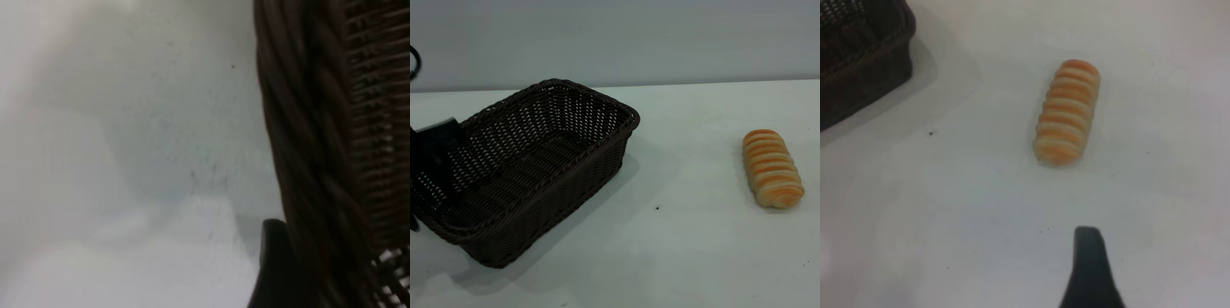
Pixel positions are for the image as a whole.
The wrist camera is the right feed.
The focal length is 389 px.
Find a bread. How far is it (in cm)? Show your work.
Pixel: (1067, 113)
Opposite edges: (1053, 166), (1080, 60)
Span in the image = √((1080 − 1053)² + (166 − 60)²) = 109 px
Actual span ≈ 14.0 cm
Distance from the camera = focal length × actual span / span in the image = 389 × 14.0 / 109 = 50.0 cm
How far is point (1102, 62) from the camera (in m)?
0.543
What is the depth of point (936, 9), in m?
0.594
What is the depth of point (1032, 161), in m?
0.484
